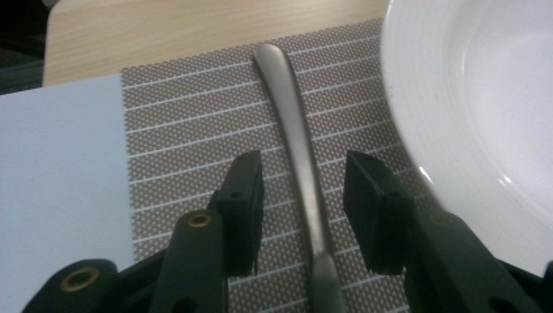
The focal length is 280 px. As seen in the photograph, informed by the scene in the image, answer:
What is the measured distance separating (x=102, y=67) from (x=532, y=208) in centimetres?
23.6

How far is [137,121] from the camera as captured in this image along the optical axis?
136 millimetres

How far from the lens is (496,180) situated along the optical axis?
100 millimetres

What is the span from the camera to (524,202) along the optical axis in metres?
0.114

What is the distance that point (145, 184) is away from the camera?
0.409ft

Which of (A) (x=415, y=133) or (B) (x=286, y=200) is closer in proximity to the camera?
(A) (x=415, y=133)

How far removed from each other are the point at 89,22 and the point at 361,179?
8.31 inches

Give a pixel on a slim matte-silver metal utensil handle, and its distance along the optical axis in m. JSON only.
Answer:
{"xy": [296, 137], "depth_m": 0.131}

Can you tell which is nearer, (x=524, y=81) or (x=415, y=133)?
(x=415, y=133)

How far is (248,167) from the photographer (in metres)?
0.089

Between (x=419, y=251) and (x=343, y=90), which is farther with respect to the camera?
(x=343, y=90)

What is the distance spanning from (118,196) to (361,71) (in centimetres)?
13.1

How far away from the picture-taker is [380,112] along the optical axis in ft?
0.453

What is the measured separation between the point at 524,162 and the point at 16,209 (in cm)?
22.1

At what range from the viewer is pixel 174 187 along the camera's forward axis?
12.4cm

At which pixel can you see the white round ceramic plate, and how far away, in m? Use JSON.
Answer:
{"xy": [483, 111], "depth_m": 0.129}

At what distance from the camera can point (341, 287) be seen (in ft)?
0.361

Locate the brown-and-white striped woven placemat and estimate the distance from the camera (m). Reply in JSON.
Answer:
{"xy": [196, 123], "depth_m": 0.135}

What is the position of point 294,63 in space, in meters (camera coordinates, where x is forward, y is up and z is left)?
(0.149, 0.049, -0.009)

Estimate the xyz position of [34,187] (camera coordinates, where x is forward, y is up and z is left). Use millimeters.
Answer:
(125, -14, 108)
